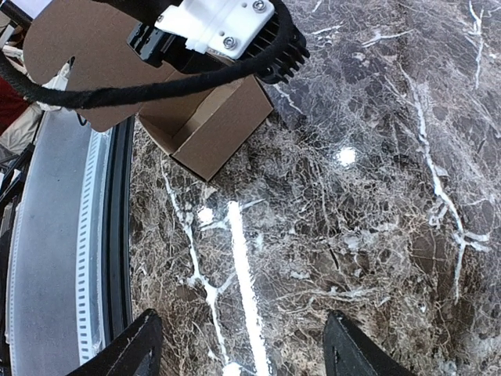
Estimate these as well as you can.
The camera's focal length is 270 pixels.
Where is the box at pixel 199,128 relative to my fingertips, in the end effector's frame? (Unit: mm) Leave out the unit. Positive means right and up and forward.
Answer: -41, 34, 174
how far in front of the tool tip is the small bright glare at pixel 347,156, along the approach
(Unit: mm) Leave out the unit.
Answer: 152
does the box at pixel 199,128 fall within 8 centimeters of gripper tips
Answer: Nope
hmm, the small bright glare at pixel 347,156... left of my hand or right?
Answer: right
